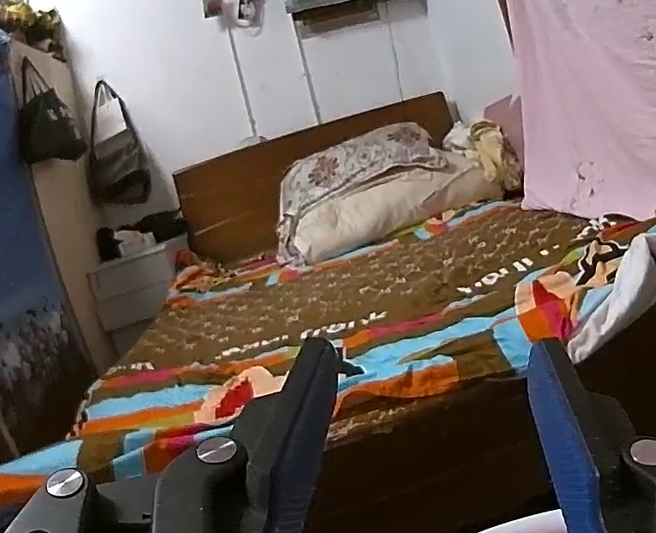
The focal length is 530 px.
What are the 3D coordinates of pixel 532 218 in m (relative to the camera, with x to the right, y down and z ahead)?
(0.594, -0.137, 1.453)

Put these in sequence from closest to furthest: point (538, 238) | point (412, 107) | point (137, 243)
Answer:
1. point (538, 238)
2. point (137, 243)
3. point (412, 107)

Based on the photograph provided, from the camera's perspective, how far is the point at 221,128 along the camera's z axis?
8.422 ft

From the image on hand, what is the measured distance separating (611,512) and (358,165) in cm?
210.0

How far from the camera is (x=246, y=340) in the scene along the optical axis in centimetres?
123.0

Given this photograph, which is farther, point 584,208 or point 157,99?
point 157,99

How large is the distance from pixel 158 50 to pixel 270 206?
3.357 ft

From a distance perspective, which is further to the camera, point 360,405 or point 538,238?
point 538,238

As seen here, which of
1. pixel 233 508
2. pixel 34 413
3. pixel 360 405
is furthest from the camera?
pixel 34 413

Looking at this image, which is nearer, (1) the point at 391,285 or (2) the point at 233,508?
(2) the point at 233,508

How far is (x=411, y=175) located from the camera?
2034mm

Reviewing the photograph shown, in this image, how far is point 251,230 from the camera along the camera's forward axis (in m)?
2.525

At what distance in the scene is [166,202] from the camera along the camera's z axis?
2610 mm

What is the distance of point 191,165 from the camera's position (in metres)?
2.586

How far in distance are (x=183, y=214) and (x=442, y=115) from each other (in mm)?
1373

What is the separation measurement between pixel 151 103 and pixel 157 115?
7.3cm

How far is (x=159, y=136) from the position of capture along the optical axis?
8.403 ft

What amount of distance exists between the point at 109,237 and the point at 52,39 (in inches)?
44.63

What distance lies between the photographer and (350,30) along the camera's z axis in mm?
2504

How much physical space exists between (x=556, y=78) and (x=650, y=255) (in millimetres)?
971

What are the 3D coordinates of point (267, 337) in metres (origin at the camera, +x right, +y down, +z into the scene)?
(-0.141, 0.161, 1.196)

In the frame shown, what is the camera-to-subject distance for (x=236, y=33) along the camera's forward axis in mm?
2489

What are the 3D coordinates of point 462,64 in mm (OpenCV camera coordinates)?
(611, -942, 2279)
